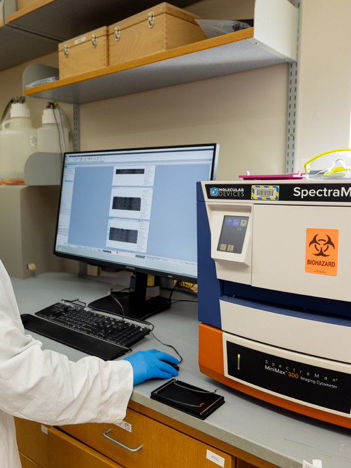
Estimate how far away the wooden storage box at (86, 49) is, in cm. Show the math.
Edge pixels: (58, 59), (108, 45)
Real size ≈ 16.6 cm
Size in pixels = √((108 − 58)² + (59 − 45)²) = 52 px
Focal length ≈ 400 px
Depth = focal length × real size ÷ size in pixels = 400 × 16.6 ÷ 52 = 127.7 cm
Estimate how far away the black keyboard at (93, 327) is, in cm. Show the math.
Edge pixels: (25, 313), (127, 351)
Real size ≈ 28.7 cm
Size in pixels = √((127 − 25)² + (351 − 313)²) = 109 px
Depth = focal length × real size ÷ size in pixels = 400 × 28.7 ÷ 109 = 105.3 cm
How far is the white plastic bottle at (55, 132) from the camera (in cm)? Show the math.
Edge pixels: (53, 108), (53, 152)
Real size ≈ 19.3 cm
Size in pixels = 152 − 108 = 44 px
Depth = focal length × real size ÷ size in pixels = 400 × 19.3 ÷ 44 = 175.5 cm
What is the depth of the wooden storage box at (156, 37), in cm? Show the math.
Edge pixels: (108, 43), (199, 17)
Real size ≈ 26.2 cm
Size in pixels = √((199 − 108)² + (43 − 17)²) = 95 px
Depth = focal length × real size ÷ size in pixels = 400 × 26.2 ÷ 95 = 110.3 cm
